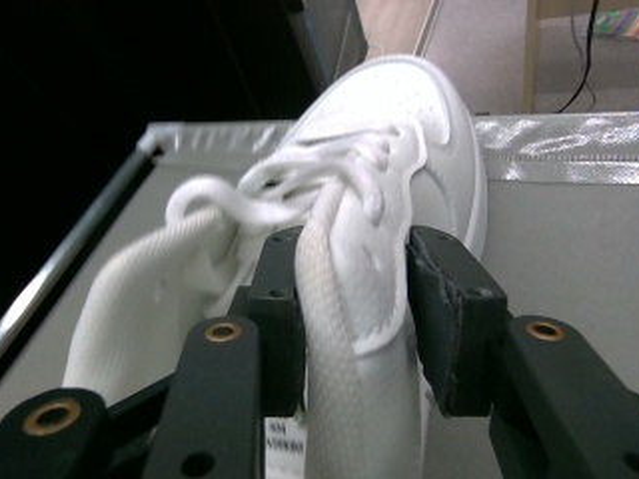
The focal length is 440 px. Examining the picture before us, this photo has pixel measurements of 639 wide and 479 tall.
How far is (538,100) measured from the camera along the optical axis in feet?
4.488

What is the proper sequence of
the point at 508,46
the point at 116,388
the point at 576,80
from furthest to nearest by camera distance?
the point at 508,46, the point at 576,80, the point at 116,388

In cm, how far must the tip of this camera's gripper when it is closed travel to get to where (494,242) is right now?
10.0

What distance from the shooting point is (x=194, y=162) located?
30.3 cm

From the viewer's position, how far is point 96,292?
3.80 inches

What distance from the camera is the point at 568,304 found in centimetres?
16.1

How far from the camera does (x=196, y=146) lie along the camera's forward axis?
31.0cm

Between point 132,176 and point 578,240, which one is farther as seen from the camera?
point 132,176

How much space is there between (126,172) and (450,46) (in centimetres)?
166.1

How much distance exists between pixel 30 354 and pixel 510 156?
10.87 inches

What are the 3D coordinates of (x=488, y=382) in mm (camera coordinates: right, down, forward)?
(29, 25, 74)

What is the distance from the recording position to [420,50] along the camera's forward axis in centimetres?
171.7

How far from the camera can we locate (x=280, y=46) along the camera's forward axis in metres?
1.141

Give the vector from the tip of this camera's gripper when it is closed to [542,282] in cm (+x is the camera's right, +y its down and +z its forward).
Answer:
(7.8, 1.1, 5.8)

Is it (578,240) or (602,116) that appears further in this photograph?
(602,116)

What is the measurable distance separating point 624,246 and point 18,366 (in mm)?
301

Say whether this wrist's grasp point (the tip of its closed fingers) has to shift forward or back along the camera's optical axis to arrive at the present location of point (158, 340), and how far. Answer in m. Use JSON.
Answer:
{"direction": "back", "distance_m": 0.018}

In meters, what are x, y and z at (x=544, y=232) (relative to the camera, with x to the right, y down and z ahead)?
(0.095, -0.003, 0.182)

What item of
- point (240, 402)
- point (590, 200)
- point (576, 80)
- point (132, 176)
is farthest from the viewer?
point (576, 80)

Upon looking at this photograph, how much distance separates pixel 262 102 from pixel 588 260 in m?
1.183

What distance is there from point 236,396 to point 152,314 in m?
0.059

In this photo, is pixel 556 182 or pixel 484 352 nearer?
pixel 484 352

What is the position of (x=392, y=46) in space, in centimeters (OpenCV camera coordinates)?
(29.8, -78.9, 176.8)

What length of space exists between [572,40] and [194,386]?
1.814m

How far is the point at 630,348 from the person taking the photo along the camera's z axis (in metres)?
0.146

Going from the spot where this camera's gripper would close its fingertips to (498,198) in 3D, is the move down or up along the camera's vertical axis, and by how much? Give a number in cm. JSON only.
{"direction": "up", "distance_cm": 2.5}

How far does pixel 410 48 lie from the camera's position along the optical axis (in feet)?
5.649
